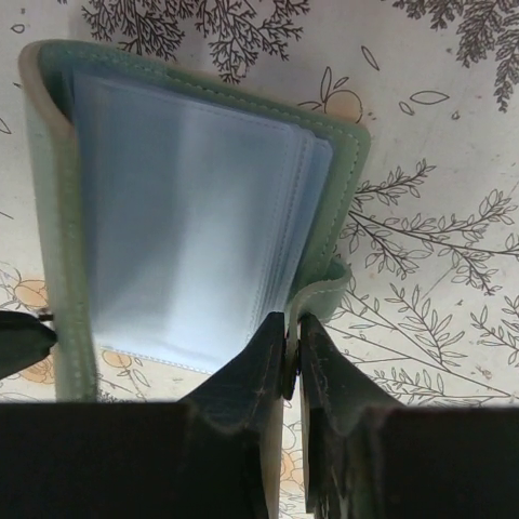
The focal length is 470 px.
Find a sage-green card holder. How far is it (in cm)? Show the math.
Position in the image: (197, 175)
Edge pixels: (39, 224), (355, 187)
Span in pixels = √((355 - 39)² + (224 - 187)²) = 318 px
Real span ≈ 9.6 cm
Depth = focal length · real span / span in pixels = 470 · 9.6 / 318 = 14.2 cm
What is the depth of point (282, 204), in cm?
13.8
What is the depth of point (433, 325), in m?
0.157
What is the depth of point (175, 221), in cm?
14.1
